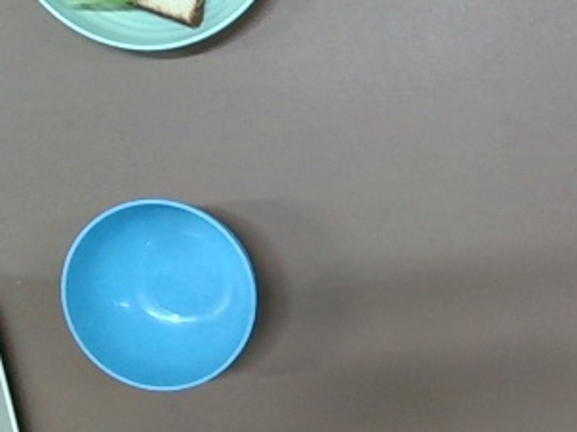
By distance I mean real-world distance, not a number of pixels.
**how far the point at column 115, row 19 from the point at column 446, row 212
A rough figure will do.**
Roughly 27 cm.

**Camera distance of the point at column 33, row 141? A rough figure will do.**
Roughly 58 cm.

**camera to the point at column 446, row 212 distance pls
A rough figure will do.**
Roughly 53 cm.

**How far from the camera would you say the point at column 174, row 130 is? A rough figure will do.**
Roughly 56 cm.

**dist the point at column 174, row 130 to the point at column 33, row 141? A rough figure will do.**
Roughly 11 cm.

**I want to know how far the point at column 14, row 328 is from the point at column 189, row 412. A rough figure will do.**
Roughly 15 cm.

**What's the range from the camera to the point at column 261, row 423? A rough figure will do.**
Roughly 58 cm.

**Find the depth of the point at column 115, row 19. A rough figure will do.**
Roughly 55 cm.

